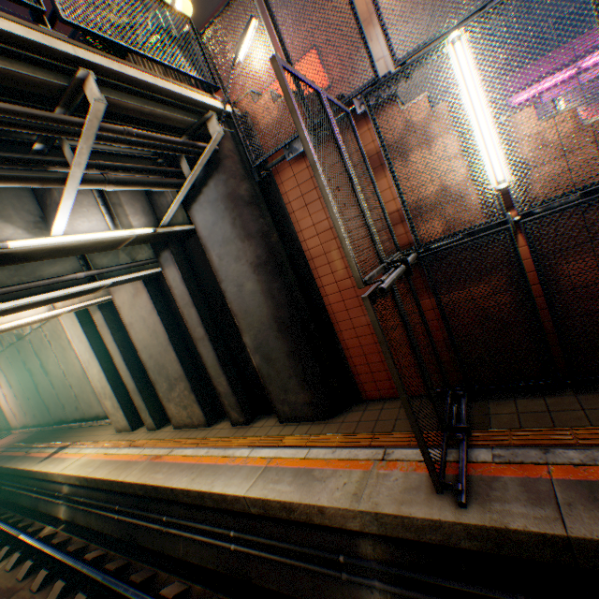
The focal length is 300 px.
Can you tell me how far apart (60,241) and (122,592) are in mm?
5797

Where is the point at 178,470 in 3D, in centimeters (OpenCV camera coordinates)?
(-256, 361, 633)

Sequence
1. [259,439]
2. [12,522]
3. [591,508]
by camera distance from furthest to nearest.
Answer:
1. [12,522]
2. [259,439]
3. [591,508]

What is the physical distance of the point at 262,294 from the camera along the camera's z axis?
18.9 ft

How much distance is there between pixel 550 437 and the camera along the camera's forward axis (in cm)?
353

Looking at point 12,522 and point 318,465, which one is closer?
point 318,465

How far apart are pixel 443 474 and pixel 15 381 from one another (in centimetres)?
2269

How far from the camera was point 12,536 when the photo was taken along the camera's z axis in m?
8.64

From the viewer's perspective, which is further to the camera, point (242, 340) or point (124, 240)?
point (242, 340)

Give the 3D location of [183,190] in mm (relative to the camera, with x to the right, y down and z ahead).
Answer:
(-2053, -1937, 5320)

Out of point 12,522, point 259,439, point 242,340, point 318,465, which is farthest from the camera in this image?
point 12,522

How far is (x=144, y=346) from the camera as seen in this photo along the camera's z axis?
8.27m

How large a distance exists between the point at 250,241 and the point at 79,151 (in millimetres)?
2742

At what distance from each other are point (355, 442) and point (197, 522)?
3.36m

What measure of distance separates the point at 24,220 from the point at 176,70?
3.05m

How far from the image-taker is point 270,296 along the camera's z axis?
5.70m

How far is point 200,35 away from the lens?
5.15m

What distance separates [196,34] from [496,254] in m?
5.92

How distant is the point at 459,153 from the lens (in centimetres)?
395

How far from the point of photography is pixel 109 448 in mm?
9305

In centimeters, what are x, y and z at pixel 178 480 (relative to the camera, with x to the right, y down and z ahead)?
(-240, 359, 593)

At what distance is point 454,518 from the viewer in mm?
3092

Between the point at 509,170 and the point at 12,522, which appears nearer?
the point at 509,170
